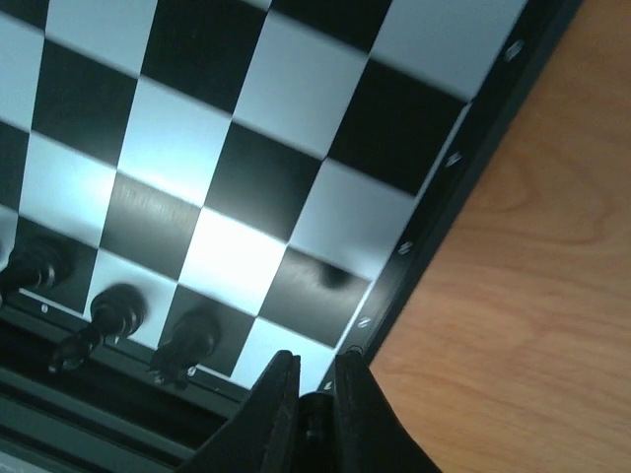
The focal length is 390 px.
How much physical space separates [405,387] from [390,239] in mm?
76

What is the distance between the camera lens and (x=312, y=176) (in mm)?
124

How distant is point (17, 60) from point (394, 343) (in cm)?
16.6

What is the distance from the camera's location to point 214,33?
11.3 cm

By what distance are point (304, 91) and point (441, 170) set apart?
48mm

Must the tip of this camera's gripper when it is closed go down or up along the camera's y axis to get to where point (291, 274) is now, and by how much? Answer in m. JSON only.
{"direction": "up", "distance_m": 0.020}

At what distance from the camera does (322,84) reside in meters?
0.115

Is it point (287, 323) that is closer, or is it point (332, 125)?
point (332, 125)

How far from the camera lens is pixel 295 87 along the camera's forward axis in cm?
11.6

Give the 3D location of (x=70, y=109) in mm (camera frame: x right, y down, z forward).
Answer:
(-80, -41, 125)

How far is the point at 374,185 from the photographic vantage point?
0.123 m

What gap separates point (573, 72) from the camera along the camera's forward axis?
0.120 meters

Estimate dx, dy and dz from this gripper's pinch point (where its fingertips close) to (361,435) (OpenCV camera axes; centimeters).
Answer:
(0.6, -0.4, -3.8)

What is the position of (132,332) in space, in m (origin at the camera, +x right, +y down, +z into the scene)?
(-0.069, 0.037, 0.145)

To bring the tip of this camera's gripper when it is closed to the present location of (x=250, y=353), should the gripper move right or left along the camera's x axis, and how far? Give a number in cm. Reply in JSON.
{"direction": "left", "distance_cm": 2.6}

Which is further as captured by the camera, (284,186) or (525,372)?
(525,372)

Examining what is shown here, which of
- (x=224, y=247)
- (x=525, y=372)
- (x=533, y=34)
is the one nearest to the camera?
(x=533, y=34)

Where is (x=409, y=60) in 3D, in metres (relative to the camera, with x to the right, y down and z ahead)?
(0.027, -0.050, 0.110)

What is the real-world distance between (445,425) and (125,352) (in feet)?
0.460

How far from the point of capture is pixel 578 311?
0.146 m

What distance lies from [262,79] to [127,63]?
4.3 centimetres

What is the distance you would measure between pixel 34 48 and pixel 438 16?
4.85 inches

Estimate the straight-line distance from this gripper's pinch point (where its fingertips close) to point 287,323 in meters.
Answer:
0.049

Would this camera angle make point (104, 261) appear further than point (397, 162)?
Yes

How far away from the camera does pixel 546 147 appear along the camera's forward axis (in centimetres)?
12.9

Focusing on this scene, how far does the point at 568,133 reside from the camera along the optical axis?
0.414ft

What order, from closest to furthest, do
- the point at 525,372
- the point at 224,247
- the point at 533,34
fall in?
1. the point at 533,34
2. the point at 224,247
3. the point at 525,372
